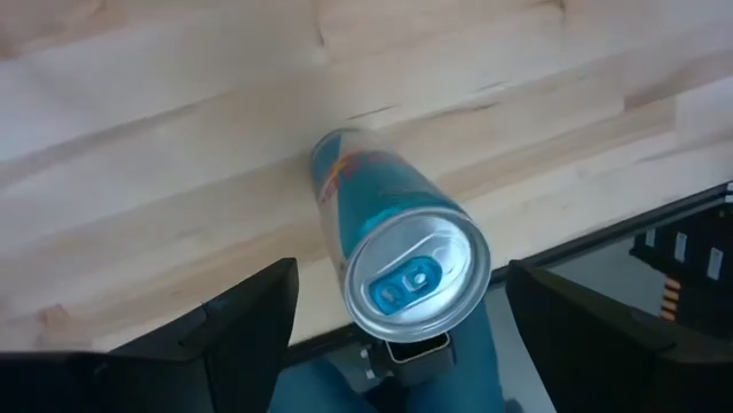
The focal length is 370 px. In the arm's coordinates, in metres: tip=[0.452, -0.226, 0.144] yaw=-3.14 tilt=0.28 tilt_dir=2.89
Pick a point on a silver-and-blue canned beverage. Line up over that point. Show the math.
Silver-and-blue canned beverage: pixel (400, 252)
Going straight down, the gripper lands at: (393, 257)
Gap right in the picture ≈ 0.003 m
Gap up in the picture ≈ 0.002 m
Picture right, in the arm's axes = (cos(yaw), sin(yaw)) = (cos(-3.14), sin(-3.14)) = (-1.000, -0.002)
Picture up, in the arm's axes = (-sin(yaw), cos(yaw)) = (0.002, -1.000)
Move = gap right * picture right + gap up * picture up = 0.003 * (-1.000, -0.002) + 0.002 * (0.002, -1.000) = (-0.003, -0.002) m
Goal = tip + move = (0.452, -0.226) + (-0.003, -0.002) = (0.449, -0.228) m
Distance to move = sqrt((-0.003)^2 + (-0.002)^2) = 0.004 m
Already lined up (within 0.02 m)? 0.004 < 0.02, so yes
